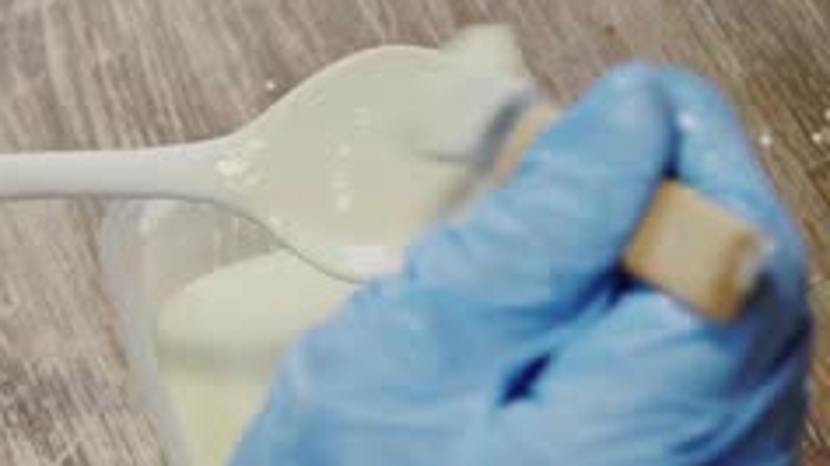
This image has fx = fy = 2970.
Prompt: Say the depth of the spot at pixel column 358, row 387.
Options: 32 cm | 49 cm
Response: 49 cm

Prompt: The wooden brush handle at column 674, row 236 — depth?
Options: 161 cm | 46 cm | 87 cm
Response: 46 cm

Prompt: Can you tell how far the spot at pixel column 569, row 173 is from the camera?
Options: 68 cm | 47 cm
Response: 47 cm

Prompt: What is the direct line distance between the spot at pixel column 337, row 124 and the wooden brush handle at column 674, row 236?
Options: 7 cm | 10 cm
Response: 10 cm

Prompt: Estimate the camera's range to the spot at pixel column 82, row 110.
Options: 120 cm | 62 cm
Response: 62 cm

